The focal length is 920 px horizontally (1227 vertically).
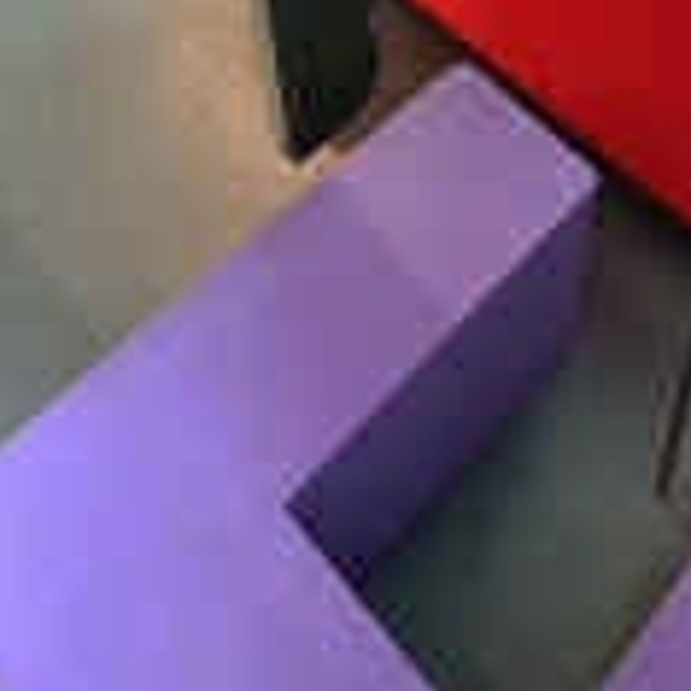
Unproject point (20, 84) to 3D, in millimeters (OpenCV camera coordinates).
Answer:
(-67, -40, 203)

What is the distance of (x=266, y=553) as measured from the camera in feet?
0.363

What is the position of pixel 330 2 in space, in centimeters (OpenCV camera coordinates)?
(-0.2, -4.2, 15.7)

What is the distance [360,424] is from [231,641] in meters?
0.027

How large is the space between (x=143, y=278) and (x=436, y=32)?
79 millimetres

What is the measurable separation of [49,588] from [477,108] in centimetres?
8.5

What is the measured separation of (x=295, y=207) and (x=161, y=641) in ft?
0.180

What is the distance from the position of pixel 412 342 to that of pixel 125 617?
0.046 meters

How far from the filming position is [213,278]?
0.133 meters

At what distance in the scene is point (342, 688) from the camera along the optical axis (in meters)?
0.102

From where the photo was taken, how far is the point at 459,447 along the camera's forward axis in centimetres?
14.6

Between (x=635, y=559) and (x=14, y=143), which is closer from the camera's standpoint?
(x=635, y=559)

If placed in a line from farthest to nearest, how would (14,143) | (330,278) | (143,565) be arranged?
(14,143), (330,278), (143,565)

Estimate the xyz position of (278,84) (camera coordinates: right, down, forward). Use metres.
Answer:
(-0.011, -0.033, 0.160)

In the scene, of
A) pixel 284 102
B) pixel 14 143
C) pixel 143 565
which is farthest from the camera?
pixel 14 143

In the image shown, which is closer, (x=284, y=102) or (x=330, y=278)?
(x=330, y=278)

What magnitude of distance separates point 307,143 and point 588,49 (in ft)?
0.181

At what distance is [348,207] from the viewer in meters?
0.139

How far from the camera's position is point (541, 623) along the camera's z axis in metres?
0.137

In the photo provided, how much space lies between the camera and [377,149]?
0.146 meters

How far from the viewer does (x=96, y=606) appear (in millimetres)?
108

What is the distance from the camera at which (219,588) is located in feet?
0.357
